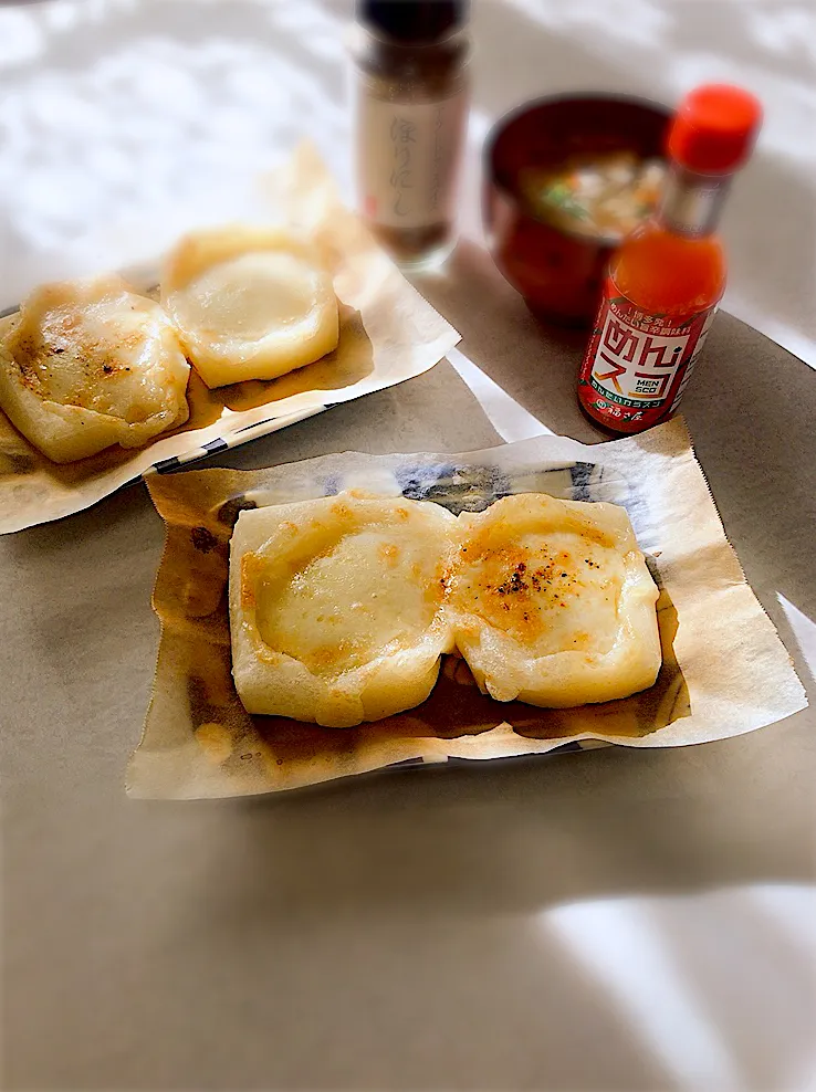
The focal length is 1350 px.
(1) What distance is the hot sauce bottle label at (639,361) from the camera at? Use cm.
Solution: 49.1 cm
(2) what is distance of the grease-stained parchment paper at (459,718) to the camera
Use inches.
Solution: 18.0 in
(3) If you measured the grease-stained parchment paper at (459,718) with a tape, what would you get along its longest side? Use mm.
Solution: 205 mm
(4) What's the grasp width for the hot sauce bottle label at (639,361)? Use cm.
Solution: 4.0 cm
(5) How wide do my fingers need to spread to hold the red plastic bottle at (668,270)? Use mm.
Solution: 39 mm
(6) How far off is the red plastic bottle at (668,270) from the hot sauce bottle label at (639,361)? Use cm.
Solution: 4.4 cm
